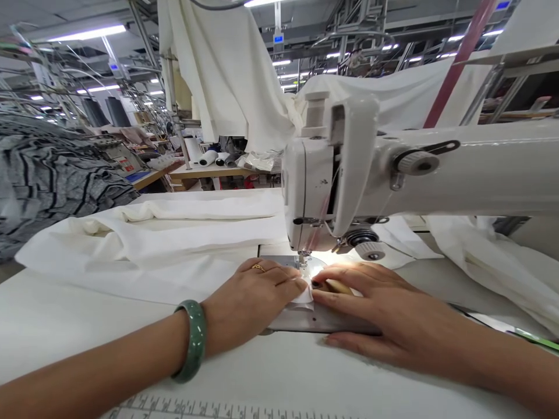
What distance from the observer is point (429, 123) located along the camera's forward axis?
54.8 centimetres

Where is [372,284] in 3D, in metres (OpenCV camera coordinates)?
(0.089, 0.098, 0.194)

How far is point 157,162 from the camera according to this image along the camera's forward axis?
2.739ft

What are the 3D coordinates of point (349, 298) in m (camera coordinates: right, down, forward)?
(0.067, 0.115, 0.191)

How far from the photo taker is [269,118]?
77.8cm

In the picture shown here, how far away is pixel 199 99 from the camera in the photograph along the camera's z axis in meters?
0.606

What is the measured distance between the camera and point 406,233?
1.095 feet

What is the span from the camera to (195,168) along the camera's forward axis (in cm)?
87.4

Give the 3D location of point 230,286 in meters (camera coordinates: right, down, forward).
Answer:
(-0.050, 0.104, 0.181)

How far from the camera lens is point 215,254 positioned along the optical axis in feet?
0.928

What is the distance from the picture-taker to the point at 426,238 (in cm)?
32.4

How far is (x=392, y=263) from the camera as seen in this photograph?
26.8cm
